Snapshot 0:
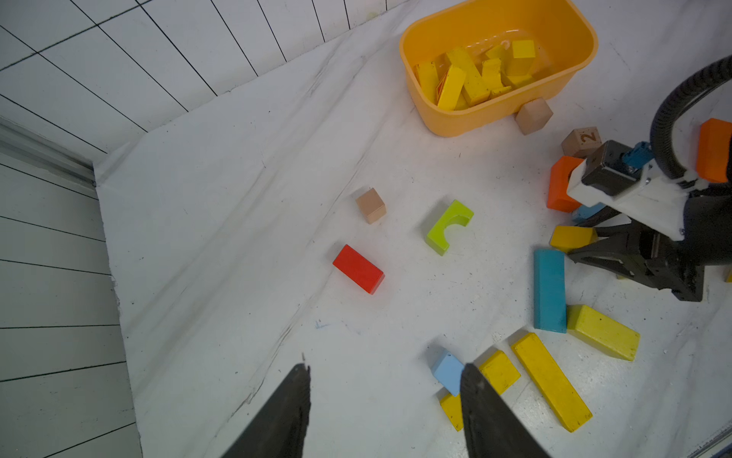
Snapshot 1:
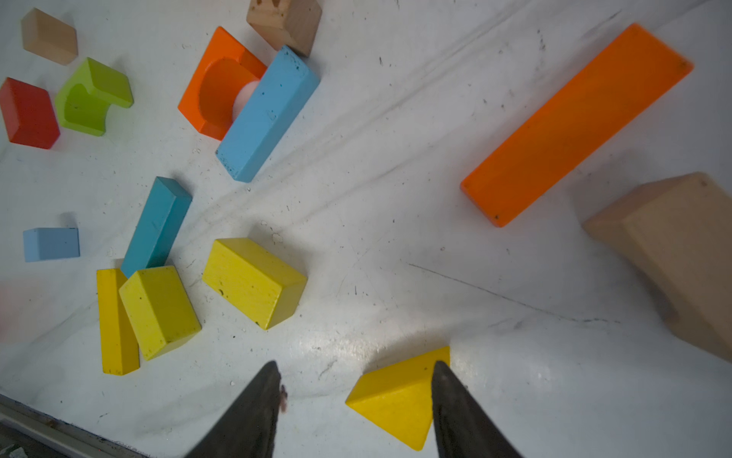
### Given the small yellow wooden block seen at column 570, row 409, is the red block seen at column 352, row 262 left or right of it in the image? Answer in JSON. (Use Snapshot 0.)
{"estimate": "left"}

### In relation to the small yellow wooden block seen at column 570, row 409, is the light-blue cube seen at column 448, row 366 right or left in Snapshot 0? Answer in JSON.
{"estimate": "left"}

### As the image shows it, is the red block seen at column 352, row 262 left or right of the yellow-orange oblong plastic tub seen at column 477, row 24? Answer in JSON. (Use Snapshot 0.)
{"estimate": "left"}

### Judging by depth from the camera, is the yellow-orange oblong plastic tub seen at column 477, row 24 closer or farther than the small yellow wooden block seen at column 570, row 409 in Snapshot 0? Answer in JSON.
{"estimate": "farther"}

